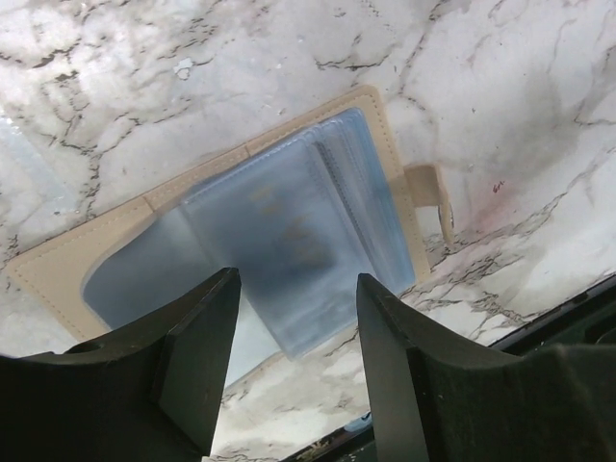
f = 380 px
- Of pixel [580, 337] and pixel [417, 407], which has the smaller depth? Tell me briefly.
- Going with pixel [417, 407].
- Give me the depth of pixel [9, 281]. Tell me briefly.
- About 14.5 centimeters.
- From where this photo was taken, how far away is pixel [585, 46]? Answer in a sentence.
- The depth is 17.3 centimeters.
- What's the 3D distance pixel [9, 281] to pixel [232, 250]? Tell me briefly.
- 8.7 centimeters
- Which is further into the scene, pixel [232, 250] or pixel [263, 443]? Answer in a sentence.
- Pixel [263, 443] is the more distant one.
